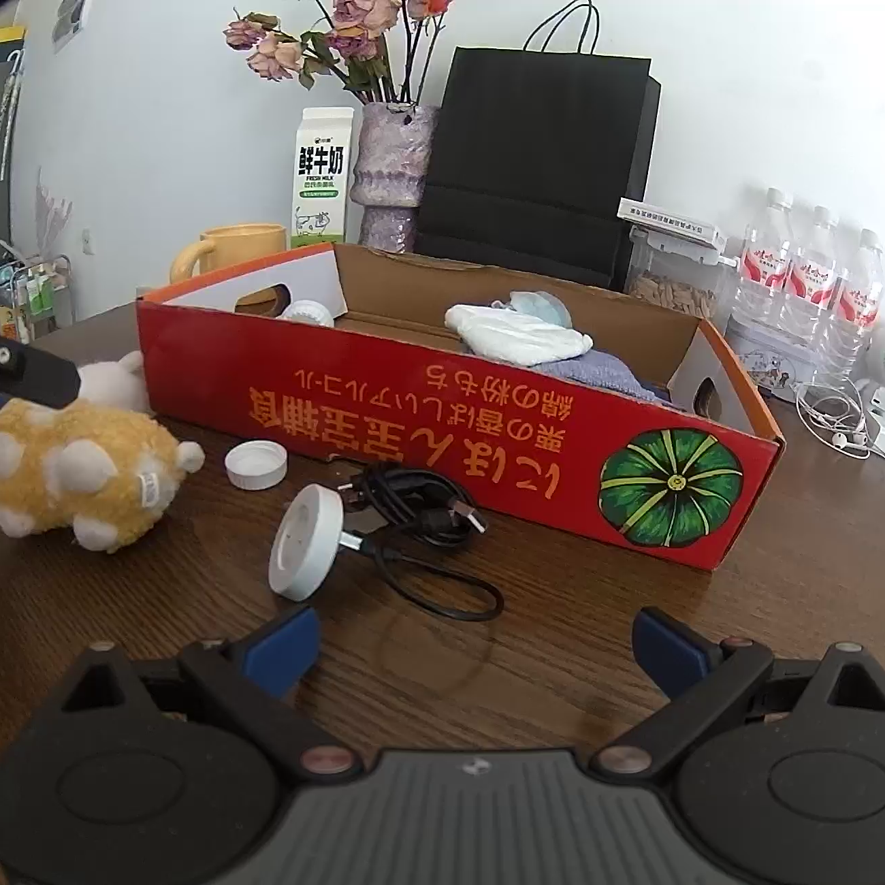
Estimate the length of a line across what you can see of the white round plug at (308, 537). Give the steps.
Physical size ≈ 3.8 cm
Edge pixels: (285, 596), (328, 488)
Apparent size = √((328 − 285)² + (596 − 488)²) = 116 px
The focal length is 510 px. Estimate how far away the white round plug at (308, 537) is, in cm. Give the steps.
Distance from the camera = focal length × physical size ÷ apparent size = 510 × 3.8 ÷ 116 = 16.7 cm
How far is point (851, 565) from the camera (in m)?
0.237
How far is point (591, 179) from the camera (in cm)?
46.1
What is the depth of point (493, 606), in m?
0.183
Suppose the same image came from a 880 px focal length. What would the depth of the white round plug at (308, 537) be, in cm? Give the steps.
Distance from the camera = focal length × physical size ÷ apparent size = 880 × 3.8 ÷ 116 = 28.8 cm
